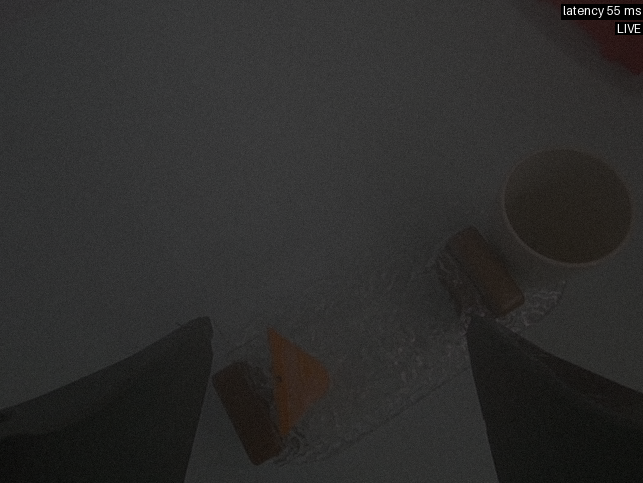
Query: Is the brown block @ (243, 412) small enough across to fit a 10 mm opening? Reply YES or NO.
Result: NO
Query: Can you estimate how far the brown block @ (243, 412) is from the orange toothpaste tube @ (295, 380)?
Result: They're about 73 mm apart.
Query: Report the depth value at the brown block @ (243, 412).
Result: Its depth is about 273 mm.
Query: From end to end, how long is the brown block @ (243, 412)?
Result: I'd guess 58 mm.
